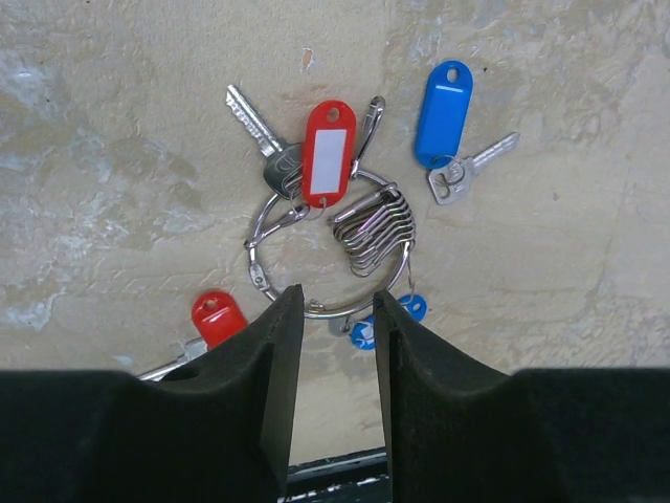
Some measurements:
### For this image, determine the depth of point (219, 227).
0.191 m

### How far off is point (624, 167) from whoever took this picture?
0.240 m

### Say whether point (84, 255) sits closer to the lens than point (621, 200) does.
Yes

